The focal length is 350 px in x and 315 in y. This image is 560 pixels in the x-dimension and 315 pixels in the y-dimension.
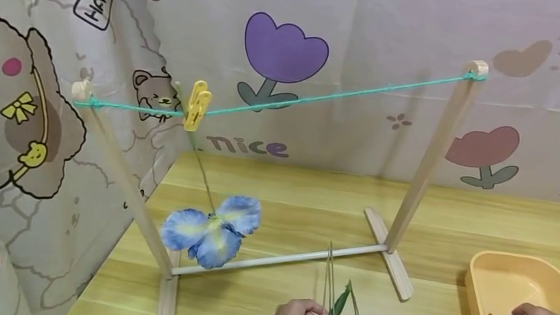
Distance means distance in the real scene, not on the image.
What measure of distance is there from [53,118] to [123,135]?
0.163 metres

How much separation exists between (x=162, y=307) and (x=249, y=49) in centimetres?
51.2

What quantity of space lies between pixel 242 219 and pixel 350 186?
389 millimetres

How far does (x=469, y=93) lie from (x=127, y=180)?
643 millimetres

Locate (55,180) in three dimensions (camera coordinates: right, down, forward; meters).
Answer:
(-0.339, 0.039, 0.548)

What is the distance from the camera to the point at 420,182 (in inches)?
19.91

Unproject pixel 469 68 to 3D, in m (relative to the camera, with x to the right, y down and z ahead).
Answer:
(0.209, -0.108, 0.378)

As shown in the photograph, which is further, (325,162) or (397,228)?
(325,162)

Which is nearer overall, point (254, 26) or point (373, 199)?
point (254, 26)

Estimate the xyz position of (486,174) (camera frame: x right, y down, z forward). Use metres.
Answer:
(0.455, 0.041, 0.746)

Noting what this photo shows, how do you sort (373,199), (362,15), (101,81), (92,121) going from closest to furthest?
1. (92,121)
2. (362,15)
3. (101,81)
4. (373,199)

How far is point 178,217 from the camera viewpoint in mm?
513

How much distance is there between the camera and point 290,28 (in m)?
0.566

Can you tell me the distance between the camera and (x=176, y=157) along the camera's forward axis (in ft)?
2.895

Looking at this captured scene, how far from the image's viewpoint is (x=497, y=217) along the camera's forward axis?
76.1 cm

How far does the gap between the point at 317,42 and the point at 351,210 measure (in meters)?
0.407

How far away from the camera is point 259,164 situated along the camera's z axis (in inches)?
35.12

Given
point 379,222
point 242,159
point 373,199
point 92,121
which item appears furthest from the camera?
point 242,159

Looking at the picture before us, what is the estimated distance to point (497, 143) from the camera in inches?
26.23

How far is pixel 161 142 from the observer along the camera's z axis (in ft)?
2.733

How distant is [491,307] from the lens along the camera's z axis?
0.593 metres

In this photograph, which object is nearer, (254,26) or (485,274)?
(254,26)

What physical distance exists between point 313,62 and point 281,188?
1.150ft
